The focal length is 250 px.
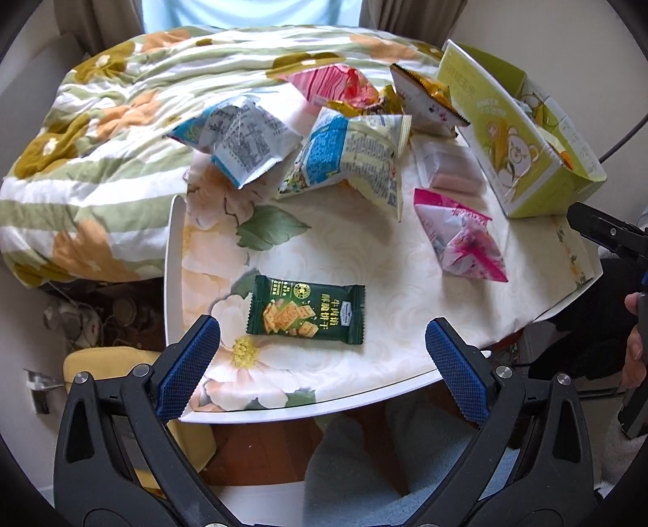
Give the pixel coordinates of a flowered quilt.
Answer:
(101, 121)

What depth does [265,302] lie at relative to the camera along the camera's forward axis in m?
0.20

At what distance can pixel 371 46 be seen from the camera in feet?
2.42

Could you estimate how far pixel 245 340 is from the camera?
0.20m

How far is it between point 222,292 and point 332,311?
0.326ft

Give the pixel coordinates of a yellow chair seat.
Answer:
[105,360]

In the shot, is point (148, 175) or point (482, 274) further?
point (148, 175)

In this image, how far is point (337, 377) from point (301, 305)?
0.07 meters

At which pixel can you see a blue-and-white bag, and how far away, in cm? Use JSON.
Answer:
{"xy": [352, 158], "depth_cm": 19.0}

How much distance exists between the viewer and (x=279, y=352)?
19.3 cm

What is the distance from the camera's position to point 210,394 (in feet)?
0.52

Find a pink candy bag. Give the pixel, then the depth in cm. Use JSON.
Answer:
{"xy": [462, 239], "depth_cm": 20.8}

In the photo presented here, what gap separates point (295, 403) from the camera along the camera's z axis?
168mm

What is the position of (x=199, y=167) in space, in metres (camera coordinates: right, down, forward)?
(-0.144, -0.093, 0.252)

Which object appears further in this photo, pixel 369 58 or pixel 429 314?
pixel 369 58

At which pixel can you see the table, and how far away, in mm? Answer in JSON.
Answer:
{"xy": [365, 389], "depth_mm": 181}

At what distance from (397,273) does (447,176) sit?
138mm

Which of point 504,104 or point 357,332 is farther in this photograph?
point 504,104

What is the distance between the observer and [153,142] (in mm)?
495

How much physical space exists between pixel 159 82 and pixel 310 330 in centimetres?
96.0

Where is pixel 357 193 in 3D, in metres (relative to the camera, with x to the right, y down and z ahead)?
(0.036, -0.059, 0.265)

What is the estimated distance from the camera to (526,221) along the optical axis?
286 mm

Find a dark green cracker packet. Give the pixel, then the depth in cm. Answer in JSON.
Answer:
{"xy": [306, 315], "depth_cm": 20.0}
